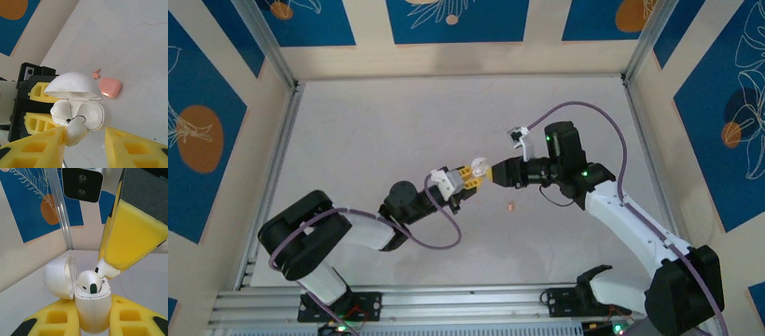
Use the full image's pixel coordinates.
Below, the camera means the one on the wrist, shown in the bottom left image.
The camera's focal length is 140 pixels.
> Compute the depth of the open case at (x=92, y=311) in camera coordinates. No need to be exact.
7 cm from the camera.
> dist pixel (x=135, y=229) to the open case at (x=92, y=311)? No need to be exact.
Roughly 5 cm.
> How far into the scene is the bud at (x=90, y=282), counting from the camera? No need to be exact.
It's about 7 cm away.
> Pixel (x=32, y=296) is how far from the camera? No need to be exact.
Somewhere near 46 cm.
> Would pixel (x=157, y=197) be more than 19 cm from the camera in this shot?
no
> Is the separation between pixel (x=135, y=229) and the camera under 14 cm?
yes
